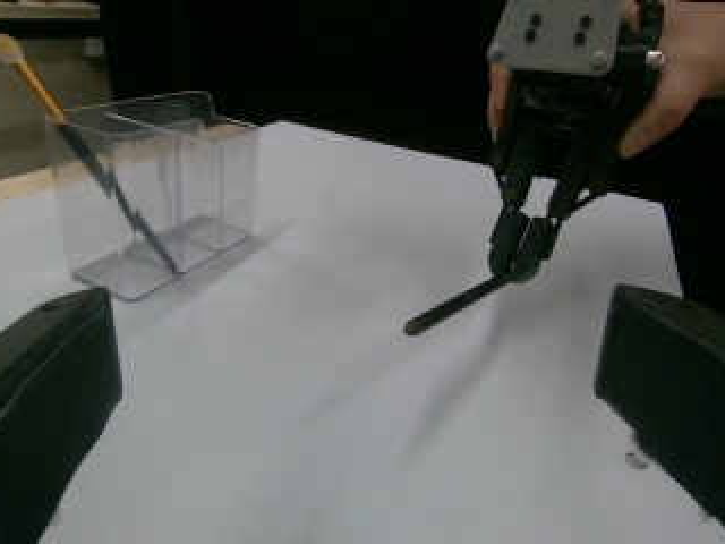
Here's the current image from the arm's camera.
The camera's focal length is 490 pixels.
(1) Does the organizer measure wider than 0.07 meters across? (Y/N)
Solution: Y
